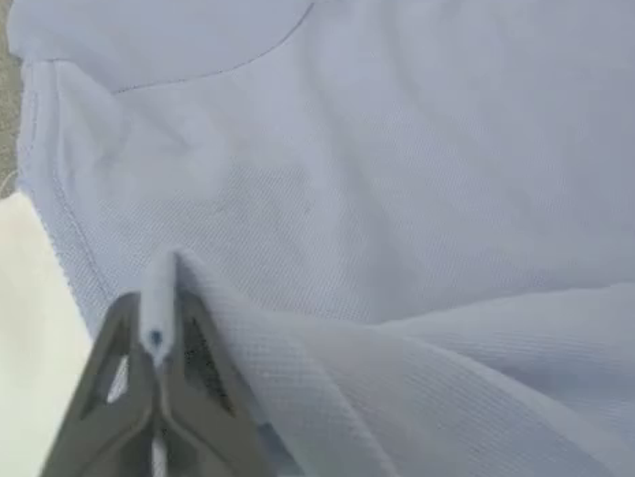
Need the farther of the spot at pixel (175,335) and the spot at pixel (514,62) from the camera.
The spot at pixel (514,62)

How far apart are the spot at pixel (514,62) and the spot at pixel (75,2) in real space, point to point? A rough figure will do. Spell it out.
Twenty centimetres

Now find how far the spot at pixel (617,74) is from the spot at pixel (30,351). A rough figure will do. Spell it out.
Twenty-seven centimetres

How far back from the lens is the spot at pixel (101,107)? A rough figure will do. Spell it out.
Twenty-four centimetres

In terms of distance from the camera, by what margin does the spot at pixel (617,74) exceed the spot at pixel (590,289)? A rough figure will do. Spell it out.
Nine centimetres

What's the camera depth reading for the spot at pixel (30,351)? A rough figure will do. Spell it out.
Eighteen centimetres

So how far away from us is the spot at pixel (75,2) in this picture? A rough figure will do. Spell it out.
Twenty-nine centimetres

